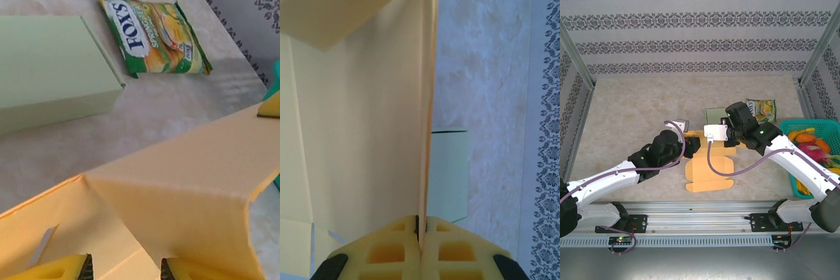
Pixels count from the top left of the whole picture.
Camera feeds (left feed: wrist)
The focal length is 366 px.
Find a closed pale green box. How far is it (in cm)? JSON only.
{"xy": [30, 72], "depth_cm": 32.8}
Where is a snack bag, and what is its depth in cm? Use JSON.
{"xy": [155, 33], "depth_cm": 48.8}
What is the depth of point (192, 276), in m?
0.079
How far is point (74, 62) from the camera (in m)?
0.364
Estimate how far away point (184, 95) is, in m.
0.497
